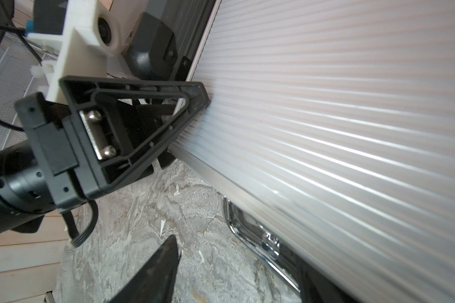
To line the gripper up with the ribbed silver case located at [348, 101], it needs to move 0.044 meters right.
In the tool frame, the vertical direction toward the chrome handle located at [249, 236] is down.
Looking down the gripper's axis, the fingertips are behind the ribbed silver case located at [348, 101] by 0.009 meters.
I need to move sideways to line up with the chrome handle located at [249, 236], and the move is 0.009 meters right.
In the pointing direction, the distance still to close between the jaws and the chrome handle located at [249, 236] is 0.037 meters.
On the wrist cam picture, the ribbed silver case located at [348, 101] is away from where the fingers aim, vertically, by 0.072 meters up.
